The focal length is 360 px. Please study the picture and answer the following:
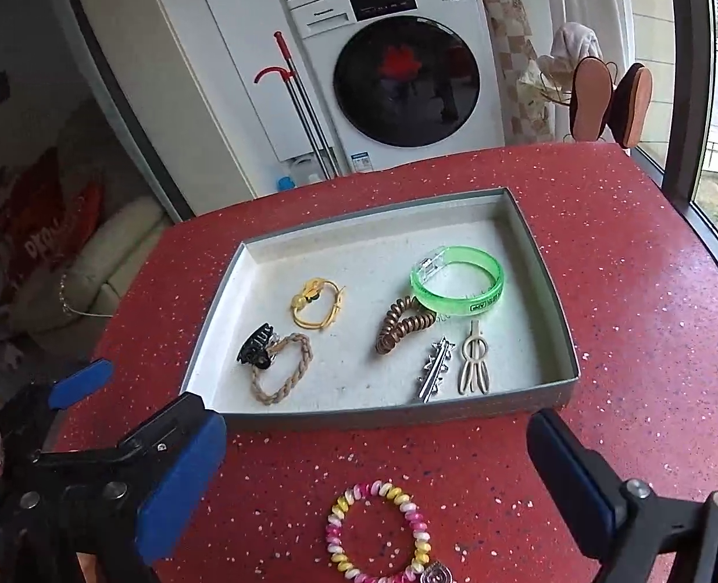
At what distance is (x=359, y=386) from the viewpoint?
9.99 inches

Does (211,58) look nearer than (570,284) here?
No

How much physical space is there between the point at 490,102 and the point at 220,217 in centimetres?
101.8

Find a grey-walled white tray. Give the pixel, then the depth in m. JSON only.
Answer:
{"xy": [361, 417], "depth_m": 0.212}

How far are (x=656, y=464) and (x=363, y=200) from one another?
406 mm

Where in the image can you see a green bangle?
(457,282)

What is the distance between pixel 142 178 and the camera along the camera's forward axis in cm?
109.2

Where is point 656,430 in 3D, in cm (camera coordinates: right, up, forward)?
(19.1, -8.7, 15.7)

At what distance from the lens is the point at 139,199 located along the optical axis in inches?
43.78

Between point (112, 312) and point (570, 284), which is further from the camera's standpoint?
point (112, 312)

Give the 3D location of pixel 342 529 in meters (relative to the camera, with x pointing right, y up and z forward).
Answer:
(-0.012, -0.147, 0.187)

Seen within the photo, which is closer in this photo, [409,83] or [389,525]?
[389,525]

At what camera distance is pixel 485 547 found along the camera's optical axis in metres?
0.154

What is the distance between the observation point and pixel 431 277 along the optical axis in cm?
30.4

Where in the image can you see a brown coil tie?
(402, 327)

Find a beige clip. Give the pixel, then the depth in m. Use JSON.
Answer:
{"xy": [474, 358], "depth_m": 0.235}

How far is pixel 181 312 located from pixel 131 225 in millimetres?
875

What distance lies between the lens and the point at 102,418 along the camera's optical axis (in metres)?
0.320

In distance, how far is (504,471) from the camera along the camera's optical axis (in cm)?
18.3

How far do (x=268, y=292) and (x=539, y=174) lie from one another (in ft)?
1.109

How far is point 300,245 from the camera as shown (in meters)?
0.382

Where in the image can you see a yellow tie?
[318,304]

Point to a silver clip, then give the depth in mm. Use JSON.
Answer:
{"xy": [433, 370], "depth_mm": 235}
